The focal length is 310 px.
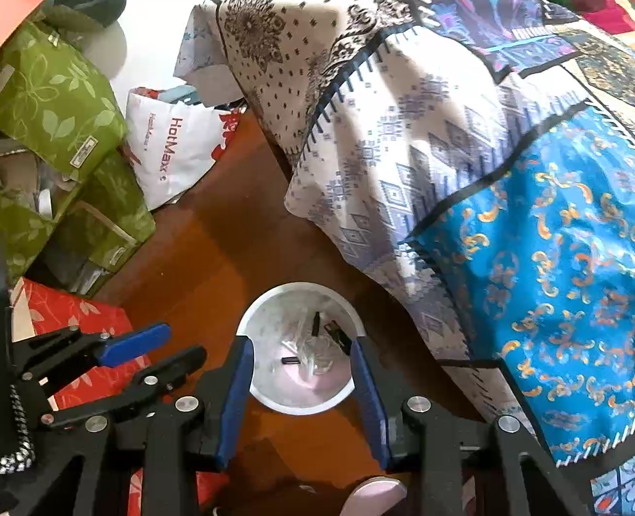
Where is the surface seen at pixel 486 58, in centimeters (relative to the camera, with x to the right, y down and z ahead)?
(11.5, -13.4, 15.2)

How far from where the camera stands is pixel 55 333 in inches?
5.54

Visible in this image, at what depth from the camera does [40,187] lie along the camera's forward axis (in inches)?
14.83

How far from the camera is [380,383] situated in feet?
0.286

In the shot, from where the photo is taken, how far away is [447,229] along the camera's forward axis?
0.623 feet

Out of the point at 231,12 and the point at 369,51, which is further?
the point at 231,12

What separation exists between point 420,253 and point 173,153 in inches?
26.01

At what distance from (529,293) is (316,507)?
0.585m

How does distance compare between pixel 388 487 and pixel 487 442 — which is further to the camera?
pixel 388 487

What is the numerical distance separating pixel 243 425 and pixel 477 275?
55.8 cm

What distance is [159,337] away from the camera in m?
0.180

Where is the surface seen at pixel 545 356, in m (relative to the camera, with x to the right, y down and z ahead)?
(0.157, 0.064, 0.159)

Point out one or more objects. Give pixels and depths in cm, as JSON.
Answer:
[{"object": "wrap", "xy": [308, 359], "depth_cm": 54.6}]

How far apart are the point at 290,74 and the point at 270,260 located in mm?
458

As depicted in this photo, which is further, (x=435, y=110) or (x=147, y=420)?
(x=435, y=110)

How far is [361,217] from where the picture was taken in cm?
23.6

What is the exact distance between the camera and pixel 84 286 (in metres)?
0.686

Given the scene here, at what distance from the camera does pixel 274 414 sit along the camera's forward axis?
0.549 metres
